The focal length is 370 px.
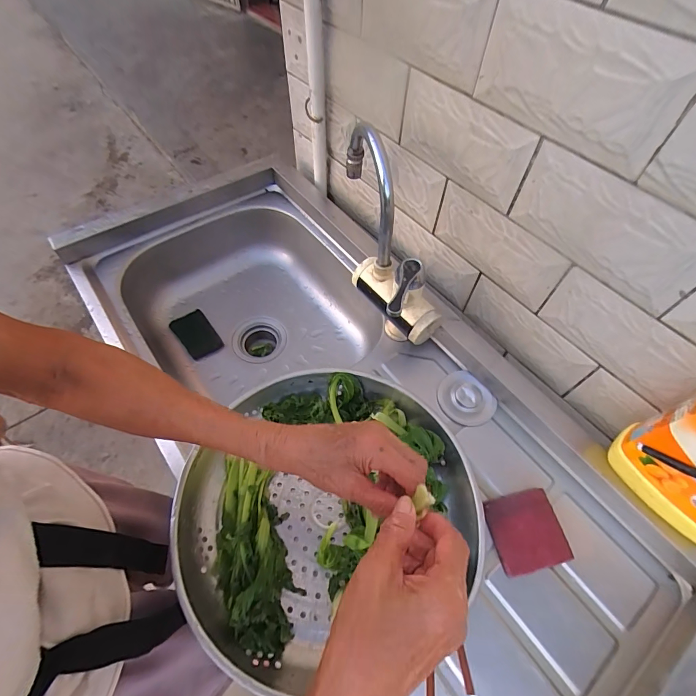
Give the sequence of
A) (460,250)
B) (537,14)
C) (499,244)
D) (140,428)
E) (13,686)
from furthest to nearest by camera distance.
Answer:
(460,250), (499,244), (537,14), (140,428), (13,686)

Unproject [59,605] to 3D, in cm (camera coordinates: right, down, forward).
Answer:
(-22.3, 19.9, 28.4)

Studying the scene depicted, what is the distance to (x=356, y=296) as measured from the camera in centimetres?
73.0

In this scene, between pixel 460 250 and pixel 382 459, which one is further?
pixel 460 250

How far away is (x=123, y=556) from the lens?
13.96 inches

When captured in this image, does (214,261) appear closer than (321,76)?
No

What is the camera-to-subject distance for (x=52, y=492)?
1.106ft

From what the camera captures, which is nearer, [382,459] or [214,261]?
[382,459]

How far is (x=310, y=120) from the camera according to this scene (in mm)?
650

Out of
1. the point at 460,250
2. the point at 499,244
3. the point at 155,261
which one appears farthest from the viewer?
the point at 155,261

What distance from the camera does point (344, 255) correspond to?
0.69 metres

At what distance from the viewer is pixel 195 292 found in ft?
2.58

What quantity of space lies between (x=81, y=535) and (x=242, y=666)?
7.48 inches

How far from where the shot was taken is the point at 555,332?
0.50 meters

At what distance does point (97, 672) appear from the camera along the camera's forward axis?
0.955 ft

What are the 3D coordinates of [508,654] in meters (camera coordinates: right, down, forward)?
(0.173, 0.331, 0.398)

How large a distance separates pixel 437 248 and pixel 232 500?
1.581 ft

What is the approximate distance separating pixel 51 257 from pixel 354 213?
1.65 meters

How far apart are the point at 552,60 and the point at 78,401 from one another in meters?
0.52

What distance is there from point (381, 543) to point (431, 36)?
1.669 ft

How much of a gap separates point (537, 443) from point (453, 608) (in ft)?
1.29

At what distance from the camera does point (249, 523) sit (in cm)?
41.7

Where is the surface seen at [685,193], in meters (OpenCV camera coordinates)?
(0.294, -0.135, 0.321)
